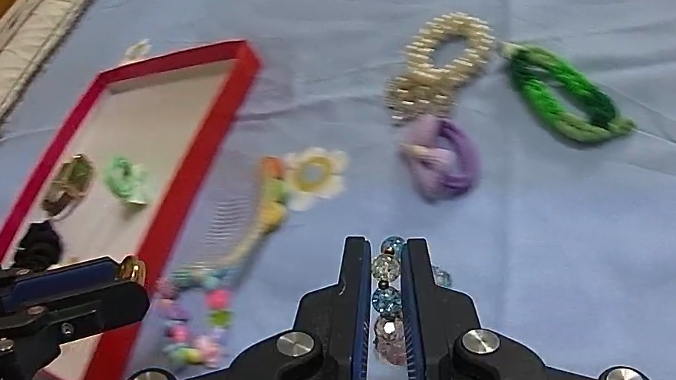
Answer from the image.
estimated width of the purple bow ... 3.7 cm
